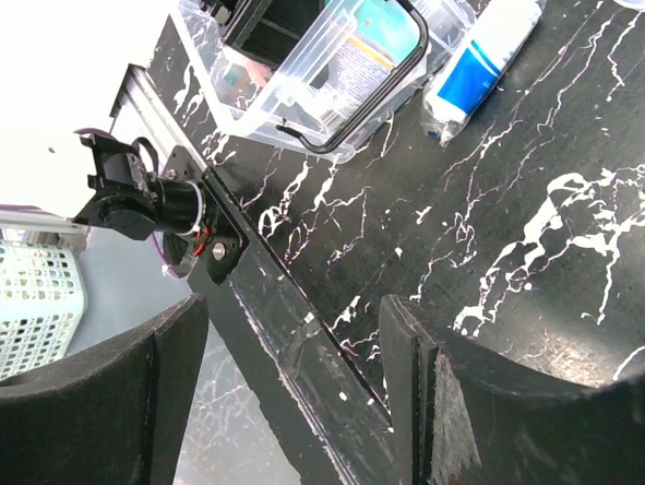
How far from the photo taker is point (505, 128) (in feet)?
0.954

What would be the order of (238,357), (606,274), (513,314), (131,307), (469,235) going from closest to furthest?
(606,274), (513,314), (469,235), (238,357), (131,307)

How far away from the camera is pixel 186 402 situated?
0.120 metres

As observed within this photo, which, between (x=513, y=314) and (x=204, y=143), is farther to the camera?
(x=204, y=143)

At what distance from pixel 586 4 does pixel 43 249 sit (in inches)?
31.89

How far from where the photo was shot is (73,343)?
0.768 metres

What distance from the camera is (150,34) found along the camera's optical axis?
0.633 meters

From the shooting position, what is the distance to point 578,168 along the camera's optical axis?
260 millimetres

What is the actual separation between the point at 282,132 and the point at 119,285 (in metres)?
0.481

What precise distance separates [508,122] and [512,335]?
14.1cm

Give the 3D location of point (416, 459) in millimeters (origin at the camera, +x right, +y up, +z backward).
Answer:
(22, -51, -100)

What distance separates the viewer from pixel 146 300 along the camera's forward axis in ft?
1.968

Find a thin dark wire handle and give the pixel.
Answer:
(382,91)

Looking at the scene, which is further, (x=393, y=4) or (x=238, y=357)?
(x=238, y=357)

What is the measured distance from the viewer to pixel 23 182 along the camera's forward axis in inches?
13.75

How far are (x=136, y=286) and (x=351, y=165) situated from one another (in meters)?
0.409

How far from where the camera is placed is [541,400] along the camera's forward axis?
1.92 inches

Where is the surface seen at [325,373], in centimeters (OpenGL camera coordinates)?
(0.3, -11.6, -38.0)
